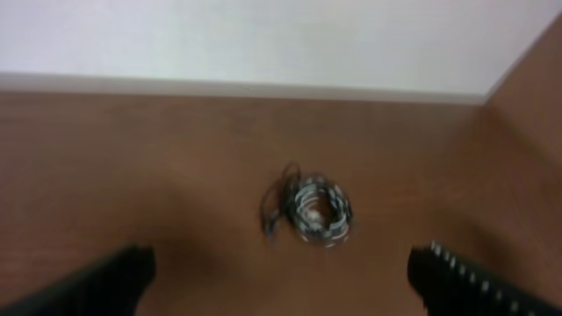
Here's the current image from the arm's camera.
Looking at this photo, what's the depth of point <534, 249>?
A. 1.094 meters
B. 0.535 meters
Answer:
B
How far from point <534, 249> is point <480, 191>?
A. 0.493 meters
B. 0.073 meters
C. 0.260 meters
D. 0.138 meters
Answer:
D
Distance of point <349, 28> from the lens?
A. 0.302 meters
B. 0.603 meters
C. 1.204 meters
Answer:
B
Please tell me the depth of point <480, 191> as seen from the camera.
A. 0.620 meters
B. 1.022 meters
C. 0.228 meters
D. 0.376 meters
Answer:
A
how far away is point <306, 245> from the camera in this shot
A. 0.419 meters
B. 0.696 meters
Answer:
A
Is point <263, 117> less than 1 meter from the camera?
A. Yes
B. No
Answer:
A
